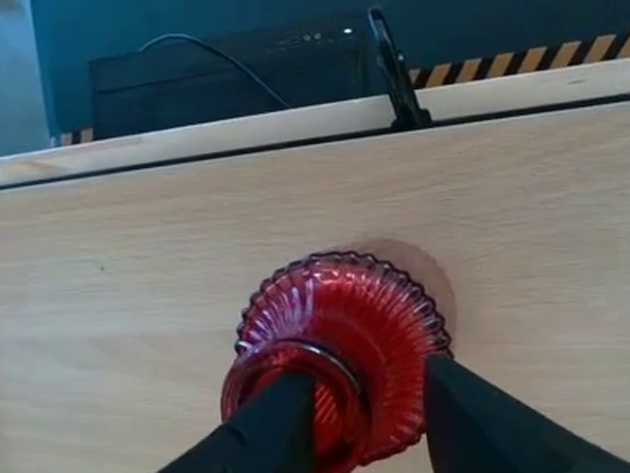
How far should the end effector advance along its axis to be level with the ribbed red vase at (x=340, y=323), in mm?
About 13 mm
